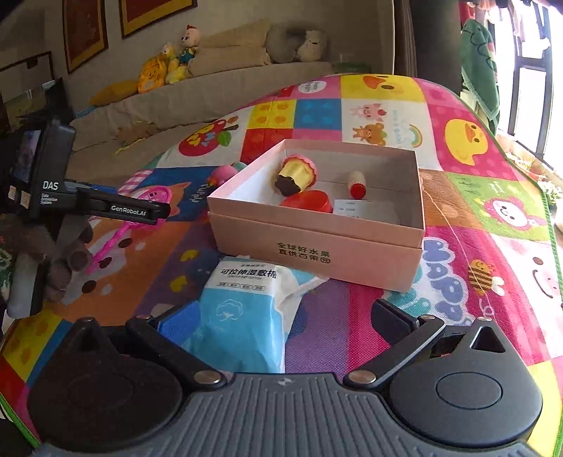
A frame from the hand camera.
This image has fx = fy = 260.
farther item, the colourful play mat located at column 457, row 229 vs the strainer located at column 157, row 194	strainer
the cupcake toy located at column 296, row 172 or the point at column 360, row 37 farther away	point at column 360, row 37
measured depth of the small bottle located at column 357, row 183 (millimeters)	335
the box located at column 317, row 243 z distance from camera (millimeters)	216
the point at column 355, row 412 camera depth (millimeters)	44
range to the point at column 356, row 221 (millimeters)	195
